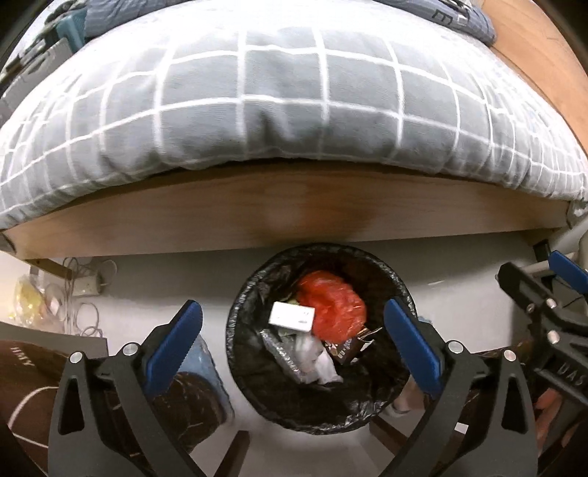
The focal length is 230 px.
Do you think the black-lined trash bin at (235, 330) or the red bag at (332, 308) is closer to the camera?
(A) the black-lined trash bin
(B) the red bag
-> (A)
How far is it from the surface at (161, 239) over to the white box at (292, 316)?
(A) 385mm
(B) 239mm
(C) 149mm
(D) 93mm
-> (B)
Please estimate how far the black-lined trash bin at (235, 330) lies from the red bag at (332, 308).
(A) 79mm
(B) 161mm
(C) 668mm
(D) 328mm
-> (B)
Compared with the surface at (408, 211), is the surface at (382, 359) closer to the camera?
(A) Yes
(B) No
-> (B)
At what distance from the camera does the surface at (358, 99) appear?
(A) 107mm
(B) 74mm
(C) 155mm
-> (A)
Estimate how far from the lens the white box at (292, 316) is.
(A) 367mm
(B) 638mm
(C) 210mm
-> (A)
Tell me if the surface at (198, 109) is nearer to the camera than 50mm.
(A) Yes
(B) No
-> (B)
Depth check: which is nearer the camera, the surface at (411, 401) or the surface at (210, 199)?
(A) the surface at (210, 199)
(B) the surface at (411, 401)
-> (A)
